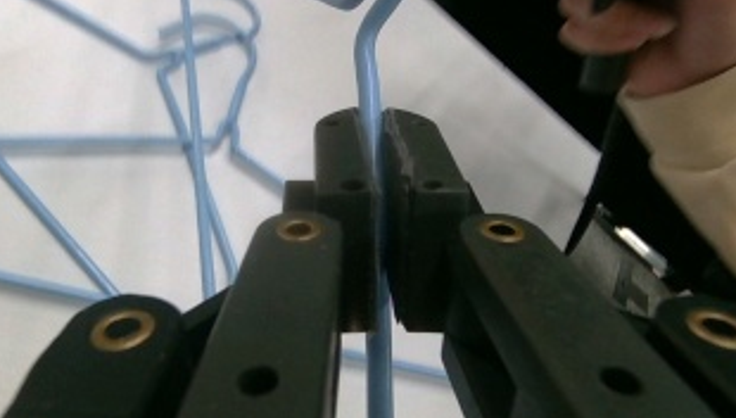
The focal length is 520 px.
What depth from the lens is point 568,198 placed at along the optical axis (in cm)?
42.9

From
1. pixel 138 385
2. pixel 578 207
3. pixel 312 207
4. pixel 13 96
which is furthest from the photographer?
pixel 578 207

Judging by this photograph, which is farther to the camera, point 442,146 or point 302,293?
point 442,146

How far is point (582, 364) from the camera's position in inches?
2.22

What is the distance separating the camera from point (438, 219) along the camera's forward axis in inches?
3.43

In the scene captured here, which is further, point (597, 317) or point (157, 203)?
point (157, 203)

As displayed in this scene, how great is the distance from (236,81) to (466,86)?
20.9cm

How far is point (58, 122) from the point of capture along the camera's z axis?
0.241m

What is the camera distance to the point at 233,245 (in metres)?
0.256

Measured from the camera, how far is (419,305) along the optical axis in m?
0.092

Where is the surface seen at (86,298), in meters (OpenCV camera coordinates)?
(-0.118, 0.037, 0.209)

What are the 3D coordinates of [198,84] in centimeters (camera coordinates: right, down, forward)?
(-10.0, -7.3, 29.7)

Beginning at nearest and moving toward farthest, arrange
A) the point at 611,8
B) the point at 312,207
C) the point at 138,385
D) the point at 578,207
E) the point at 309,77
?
the point at 138,385 < the point at 312,207 < the point at 611,8 < the point at 309,77 < the point at 578,207

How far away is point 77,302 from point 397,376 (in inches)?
6.13

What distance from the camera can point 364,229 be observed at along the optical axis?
0.089m

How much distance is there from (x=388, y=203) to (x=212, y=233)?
17.5 centimetres

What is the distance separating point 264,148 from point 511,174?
20.3cm

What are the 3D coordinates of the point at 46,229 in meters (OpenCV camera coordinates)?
(-0.139, 0.009, 0.215)

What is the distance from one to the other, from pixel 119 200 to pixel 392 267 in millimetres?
188

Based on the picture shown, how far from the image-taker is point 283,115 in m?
0.318

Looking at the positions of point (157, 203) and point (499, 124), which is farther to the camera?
point (499, 124)

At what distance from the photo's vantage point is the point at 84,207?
22.7cm

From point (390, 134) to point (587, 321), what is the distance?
0.057 meters
